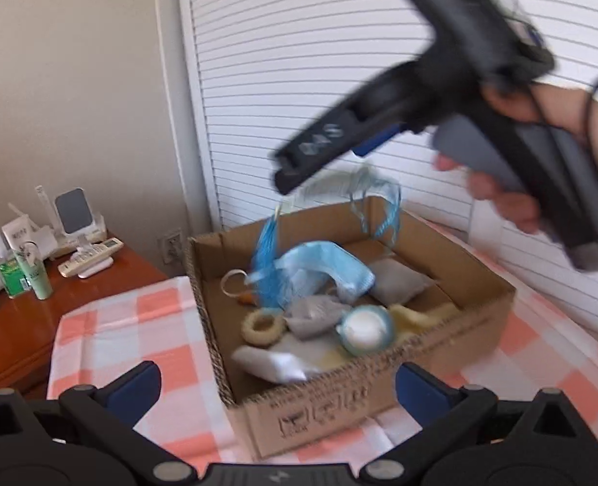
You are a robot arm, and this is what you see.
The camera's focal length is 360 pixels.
Measure the nightstand near (15, 332) to the point at (109, 307), straight line. Answer: 0.239 m or so.
Measure the round white puff near (364, 330) to the louvered door near (282, 75), straight line. Answer: 0.586 m or so.
Measure the checked worktop near (117, 336) to the white folded cloth near (273, 363), straight line. Answer: 0.223 m or so.
Measure the point at (397, 27) to the grey cushion near (398, 279), straight line. Answer: 0.399 m or so.
Measure the box near (380, 390) to the blue mask near (322, 269), straight line. Answer: 0.165 m or so.
Measure the point at (451, 211) to the point at (414, 252), straight line. Answer: 0.189 m or so.
In terms of distance from the camera, by what margin does the point at (441, 195) exceed the grey cushion near (398, 279)? Answer: 0.195 m more distance.
Please report the distance between the lens and the nightstand near (15, 332). Answer: About 0.449 m from the camera.
